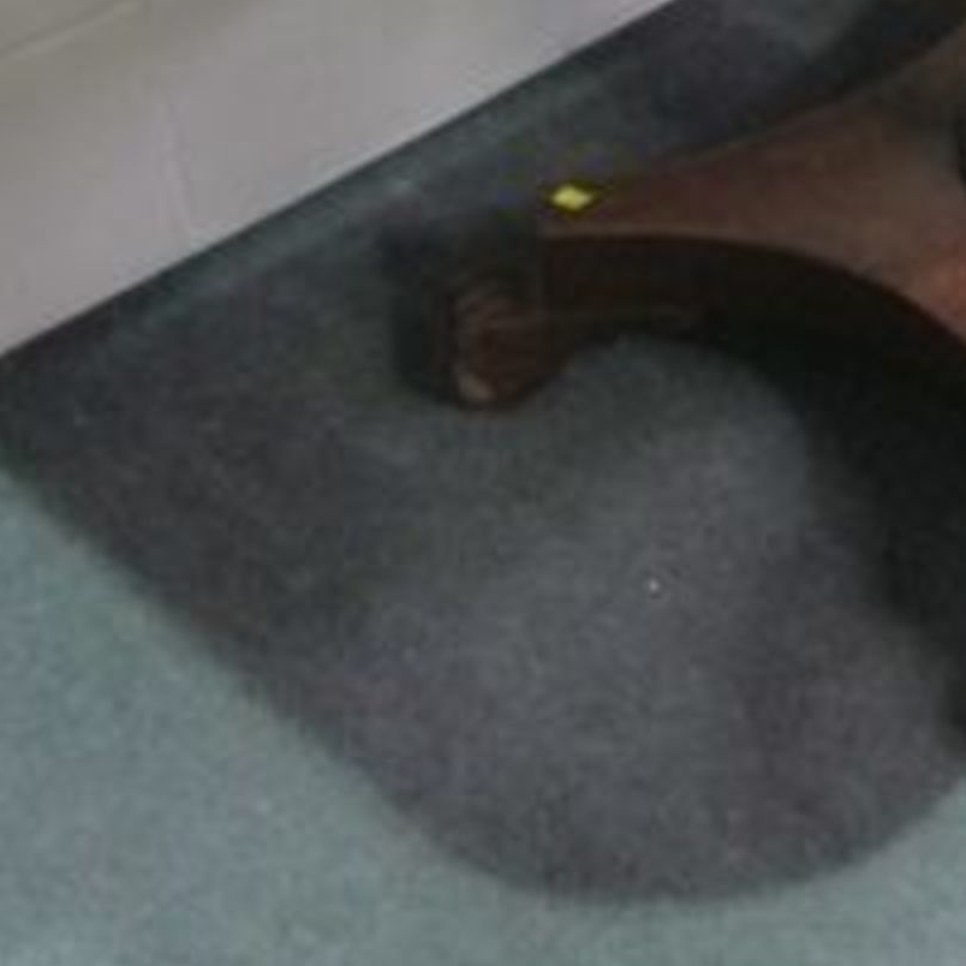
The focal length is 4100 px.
range to the carved scroll foot at pixel column 504, row 345 (meters): 3.32
grip width for the carved scroll foot at pixel column 504, row 345 (meters): 0.10
